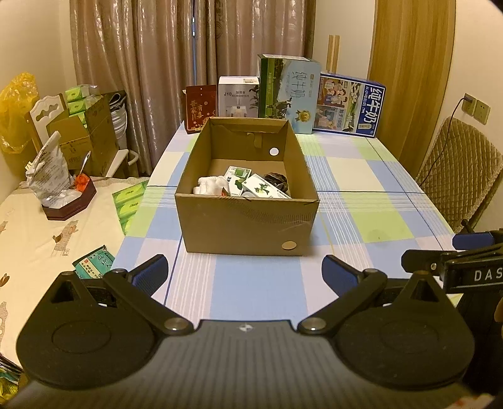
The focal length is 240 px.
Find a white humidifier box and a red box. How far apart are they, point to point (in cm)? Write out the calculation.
White humidifier box: at (239, 98), depth ≈ 72.6 cm
Red box: at (201, 107), depth ≈ 74.6 cm
Gap across the image ≈ 13.1 cm
Depth gap = 74.6 - 72.6 = 2.0 cm
Total distance = √(gap across the image² + depth gap²) = √(13.1² + 2.0²) = 13.3 cm
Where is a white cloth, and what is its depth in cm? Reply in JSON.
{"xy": [209, 184], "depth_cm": 43.8}
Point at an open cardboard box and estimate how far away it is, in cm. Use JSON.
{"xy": [245, 223], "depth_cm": 35.7}
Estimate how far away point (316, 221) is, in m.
0.485
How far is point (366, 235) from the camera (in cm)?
45.0
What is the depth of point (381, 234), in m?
0.453
